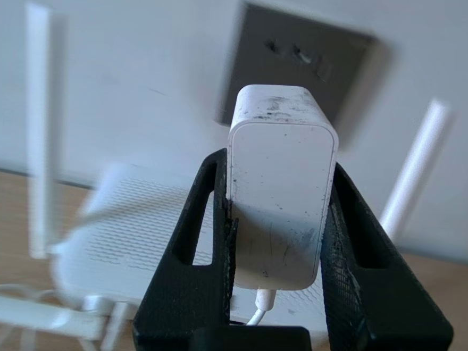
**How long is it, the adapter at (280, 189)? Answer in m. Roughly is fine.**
about 0.07 metres

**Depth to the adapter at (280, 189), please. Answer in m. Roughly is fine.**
about 0.10 metres

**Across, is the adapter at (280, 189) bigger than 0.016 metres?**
yes

